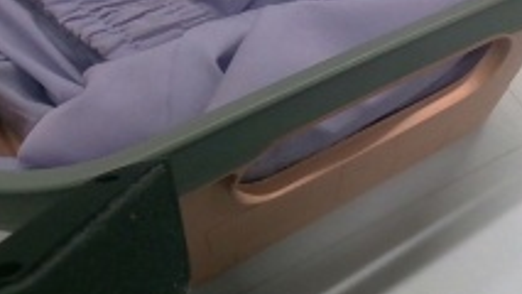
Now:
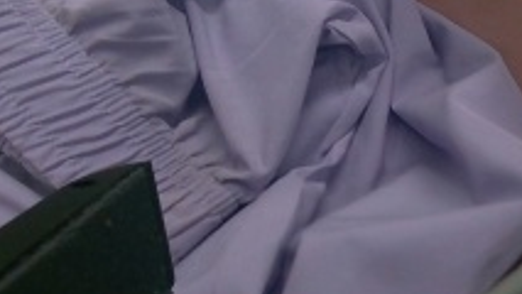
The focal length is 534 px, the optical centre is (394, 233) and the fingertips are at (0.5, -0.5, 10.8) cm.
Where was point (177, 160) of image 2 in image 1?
out of view
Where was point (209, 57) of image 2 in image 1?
out of view
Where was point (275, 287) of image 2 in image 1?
[235, 48]
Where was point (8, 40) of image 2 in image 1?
out of view
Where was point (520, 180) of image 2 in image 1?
out of view
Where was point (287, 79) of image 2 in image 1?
out of view
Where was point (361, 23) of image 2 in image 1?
out of view
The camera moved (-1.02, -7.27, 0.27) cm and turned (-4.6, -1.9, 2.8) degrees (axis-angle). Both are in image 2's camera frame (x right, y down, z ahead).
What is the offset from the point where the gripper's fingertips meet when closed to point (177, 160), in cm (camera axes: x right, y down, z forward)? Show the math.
In image 1: out of view, so can't triangulate
Estimated depth ≈ 17.6 cm
Right of the camera = (x - centre x) × depth / focal length = (177 - 394) × 17.6 / 534 = -7.2 cm
Down from the camera = (y - centre y) × depth / focal length = (160 - 233) × 17.6 / 534 = -2.4 cm
From the fingertips = (right, down, depth) - fingertips = (-7.2, -2.4, 17.6) - (0.5, -0.5, 10.8) = (-7.7, -1.9, 6.8) cm
Between the fingers? no
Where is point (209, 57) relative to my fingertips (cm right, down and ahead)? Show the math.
In image 1: out of view, so can't triangulate
Estimated depth ≈ 18.4 cm
Right of the camera = (x - centre x) × depth / focal length = (209 - 394) × 18.4 / 534 = -6.4 cm
Down from the camera = (y - centre y) × depth / focal length = (57 - 233) × 18.4 / 534 = -6.1 cm
From the fingertips = (right, down, depth) - fingertips = (-6.4, -6.1, 18.4) - (0.5, -0.5, 10.8) = (-6.9, -5.6, 7.6) cm
Between the fingers? no
